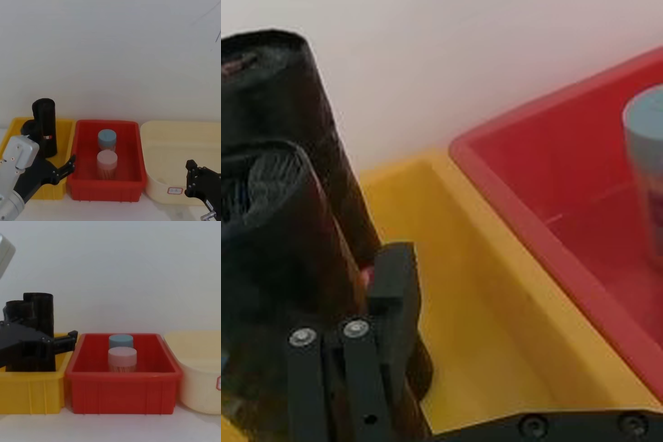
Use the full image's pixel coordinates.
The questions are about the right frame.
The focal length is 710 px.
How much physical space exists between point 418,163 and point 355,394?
0.737ft

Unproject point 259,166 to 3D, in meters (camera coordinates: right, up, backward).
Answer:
(-0.043, 0.013, -0.179)

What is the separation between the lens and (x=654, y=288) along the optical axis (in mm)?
326

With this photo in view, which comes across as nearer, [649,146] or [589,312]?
[589,312]

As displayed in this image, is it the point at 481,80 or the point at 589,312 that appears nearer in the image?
the point at 589,312

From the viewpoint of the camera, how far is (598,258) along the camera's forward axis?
0.355 metres

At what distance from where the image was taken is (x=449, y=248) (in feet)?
1.204

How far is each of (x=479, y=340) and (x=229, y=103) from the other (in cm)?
16.6

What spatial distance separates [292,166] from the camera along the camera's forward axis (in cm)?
17.4

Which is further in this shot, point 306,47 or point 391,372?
point 306,47

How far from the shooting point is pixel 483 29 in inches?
15.22

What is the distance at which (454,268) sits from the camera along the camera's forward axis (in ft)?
1.212

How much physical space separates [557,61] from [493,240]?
0.165m

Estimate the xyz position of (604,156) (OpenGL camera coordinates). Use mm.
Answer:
(90, 36, -383)

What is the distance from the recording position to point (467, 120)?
1.332ft

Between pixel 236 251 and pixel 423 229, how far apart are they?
8.59 inches

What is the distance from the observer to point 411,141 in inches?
15.70
